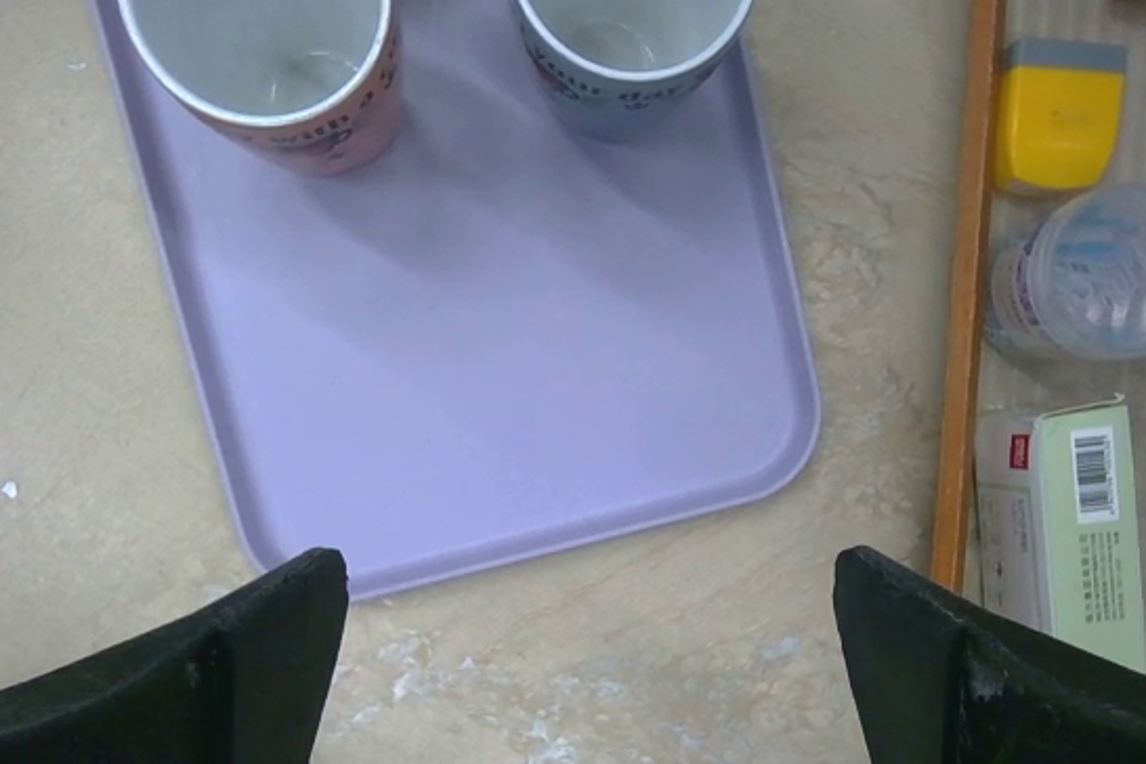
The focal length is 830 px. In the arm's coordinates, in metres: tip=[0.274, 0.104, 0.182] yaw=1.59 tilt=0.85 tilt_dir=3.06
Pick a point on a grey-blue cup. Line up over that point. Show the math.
Grey-blue cup: pixel (620, 34)
Spot straight below the gripper: (544, 495)
Offset right in the image ≈ 0.029 m
Offset up in the image ≈ 0.171 m
Image right, in the arm's axes = (cos(yaw), sin(yaw)) = (cos(1.59), sin(1.59)) = (-0.019, 1.000)
Image up, in the arm's axes = (-sin(yaw), cos(yaw)) = (-1.000, -0.019)
Move = offset right × image right + offset up × image up = 0.029 × (-0.019, 1.000) + 0.171 × (-1.000, -0.019) = (-0.172, 0.026) m
Target = tip + move = (0.274, 0.104) + (-0.172, 0.026) = (0.102, 0.130) m
Length of the move = √((-0.172)² + 0.026²) = 0.174 m
Already lined up (within 0.02 m)? 0.174 ≥ 0.02, so no
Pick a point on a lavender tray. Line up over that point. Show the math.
Lavender tray: pixel (508, 343)
Spot straight below the gripper: (544, 495)
Offset right in the image ≈ -0.013 m
Offset up in the image ≈ 0.057 m
Image right, in the arm's axes = (cos(yaw), sin(yaw)) = (cos(1.59), sin(1.59)) = (-0.019, 1.000)
Image up, in the arm's axes = (-sin(yaw), cos(yaw)) = (-1.000, -0.019)
Move = offset right × image right + offset up × image up = -0.013 × (-0.019, 1.000) + 0.057 × (-1.000, -0.019) = (-0.057, -0.014) m
Target = tip + move = (0.274, 0.104) + (-0.057, -0.014) = (0.217, 0.090) m
Length of the move = √((-0.057)² + (-0.014)²) = 0.059 m
Already lined up (within 0.02 m)? 0.059 ≥ 0.02, so no
